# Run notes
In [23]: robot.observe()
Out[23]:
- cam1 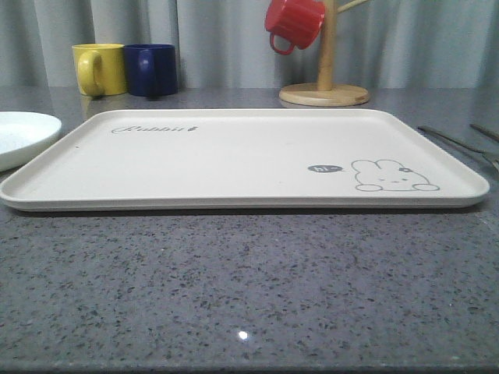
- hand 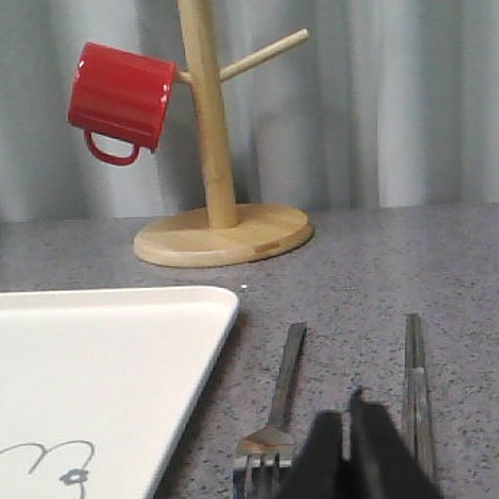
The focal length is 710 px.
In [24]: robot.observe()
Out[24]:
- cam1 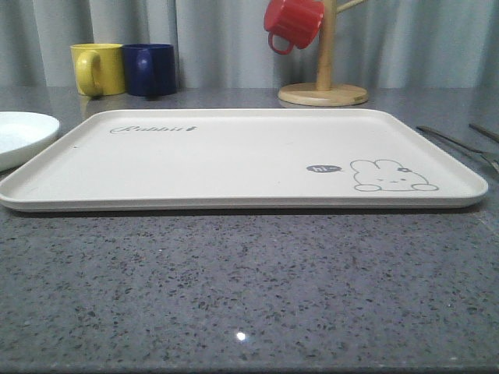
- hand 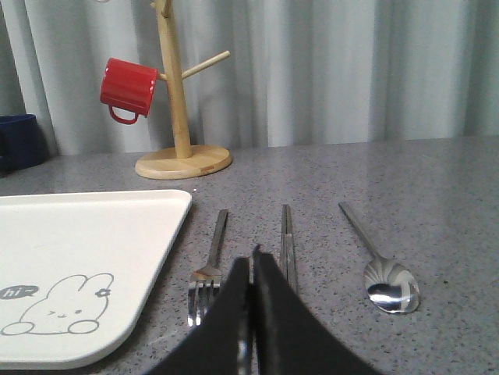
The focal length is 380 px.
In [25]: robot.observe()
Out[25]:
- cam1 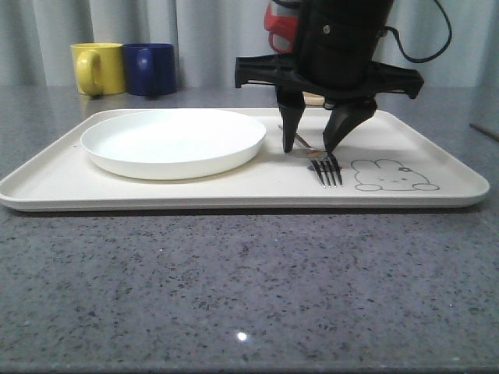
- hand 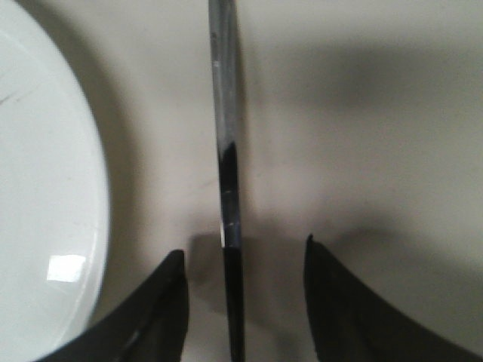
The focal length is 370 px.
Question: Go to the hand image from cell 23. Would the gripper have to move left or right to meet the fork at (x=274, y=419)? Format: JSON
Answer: {"answer": "left"}

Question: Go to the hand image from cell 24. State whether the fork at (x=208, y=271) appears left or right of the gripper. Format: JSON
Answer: {"answer": "left"}

